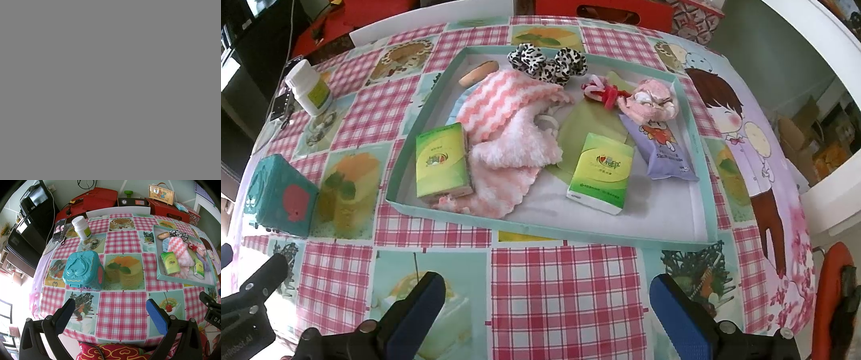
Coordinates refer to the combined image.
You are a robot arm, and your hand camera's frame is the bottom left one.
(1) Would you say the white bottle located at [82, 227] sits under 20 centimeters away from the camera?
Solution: Nope
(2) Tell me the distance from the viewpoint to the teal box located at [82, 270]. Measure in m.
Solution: 0.156 meters
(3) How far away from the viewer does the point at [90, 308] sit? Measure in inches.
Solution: 8.2 inches
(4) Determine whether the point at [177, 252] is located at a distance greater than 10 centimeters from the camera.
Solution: Yep
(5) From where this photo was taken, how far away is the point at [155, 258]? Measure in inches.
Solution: 9.2 inches
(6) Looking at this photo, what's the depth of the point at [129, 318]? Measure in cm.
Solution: 17.8 centimeters
